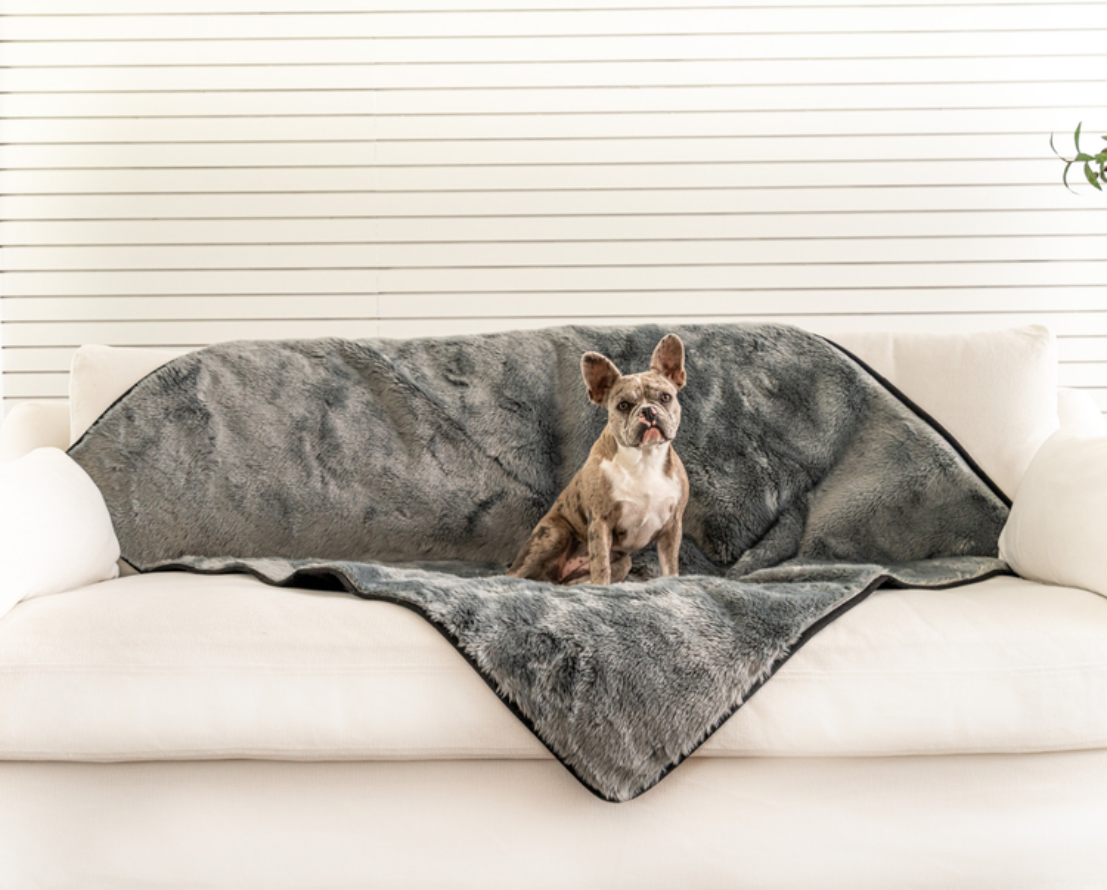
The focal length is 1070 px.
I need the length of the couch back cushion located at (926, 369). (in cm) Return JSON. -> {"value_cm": 187}
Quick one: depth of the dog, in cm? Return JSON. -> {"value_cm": 180}
